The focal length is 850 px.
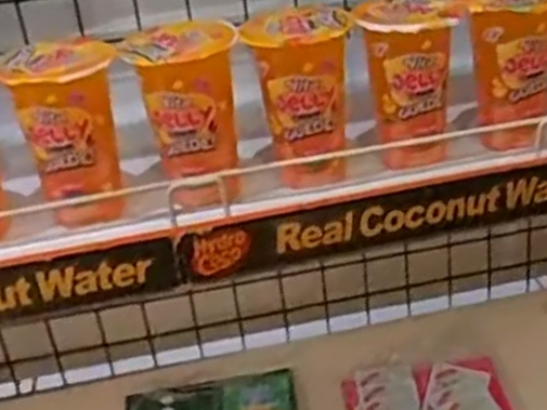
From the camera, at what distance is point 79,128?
518mm

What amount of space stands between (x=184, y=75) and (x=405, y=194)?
0.155 meters

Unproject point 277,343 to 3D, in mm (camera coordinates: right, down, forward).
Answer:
(8, 165, 1031)

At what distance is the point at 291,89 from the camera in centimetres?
51.8

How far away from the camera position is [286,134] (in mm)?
539

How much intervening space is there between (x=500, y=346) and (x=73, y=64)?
23.88 inches

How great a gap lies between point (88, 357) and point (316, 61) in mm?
612

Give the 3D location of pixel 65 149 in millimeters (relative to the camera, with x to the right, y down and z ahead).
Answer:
(-123, -34, 522)

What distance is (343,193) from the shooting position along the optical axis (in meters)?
0.526

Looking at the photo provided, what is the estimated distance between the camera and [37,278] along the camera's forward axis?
0.524m

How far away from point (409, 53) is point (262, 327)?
55.6 cm

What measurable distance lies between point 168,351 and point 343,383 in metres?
0.234

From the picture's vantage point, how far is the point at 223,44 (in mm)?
511

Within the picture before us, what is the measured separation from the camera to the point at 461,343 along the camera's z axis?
93.5 cm

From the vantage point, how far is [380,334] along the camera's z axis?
3.251 feet

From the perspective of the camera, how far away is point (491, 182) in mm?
537

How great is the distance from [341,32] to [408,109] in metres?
0.073

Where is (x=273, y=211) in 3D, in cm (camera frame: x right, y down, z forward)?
(0.1, 0.3, 52.2)
